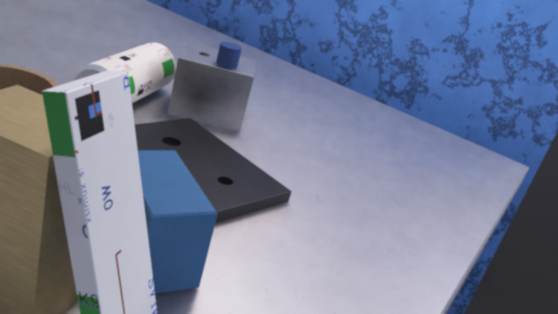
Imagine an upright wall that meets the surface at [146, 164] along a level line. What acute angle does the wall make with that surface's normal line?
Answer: 0°.
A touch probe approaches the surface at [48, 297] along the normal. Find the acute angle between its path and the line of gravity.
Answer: 90°.
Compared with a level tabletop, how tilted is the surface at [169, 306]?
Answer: 0°.
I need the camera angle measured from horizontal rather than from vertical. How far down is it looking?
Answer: 25°.
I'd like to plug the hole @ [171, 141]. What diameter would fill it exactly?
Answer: 2 cm.
